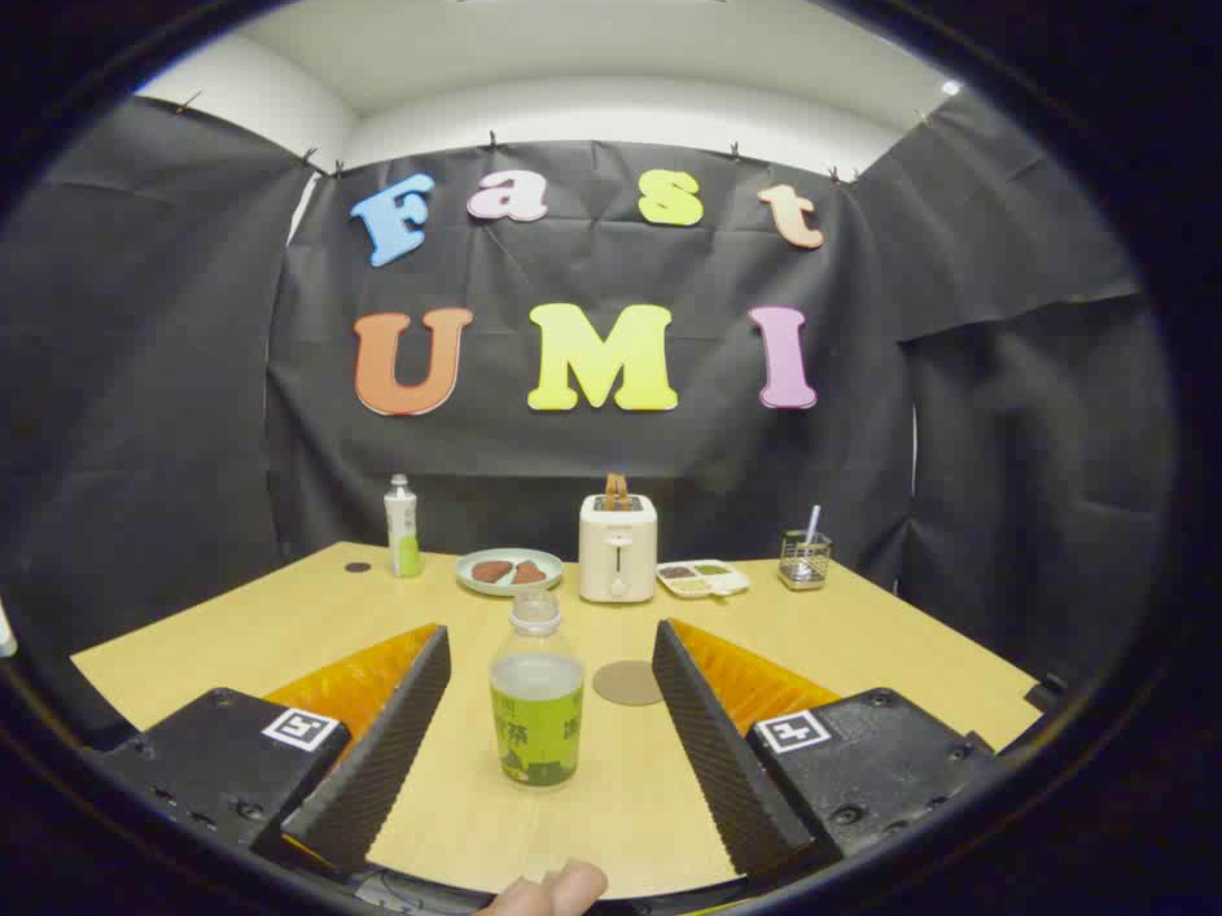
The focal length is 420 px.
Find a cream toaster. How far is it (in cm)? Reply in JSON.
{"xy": [617, 547], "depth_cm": 59.0}
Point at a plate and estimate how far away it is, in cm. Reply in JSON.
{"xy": [508, 570], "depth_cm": 67.1}
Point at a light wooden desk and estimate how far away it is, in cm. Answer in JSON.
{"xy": [266, 632], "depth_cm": 36.3}
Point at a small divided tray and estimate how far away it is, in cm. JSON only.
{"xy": [701, 578], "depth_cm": 65.8}
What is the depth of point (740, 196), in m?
0.939
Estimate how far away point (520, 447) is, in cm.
90.5
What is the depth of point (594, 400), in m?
0.914
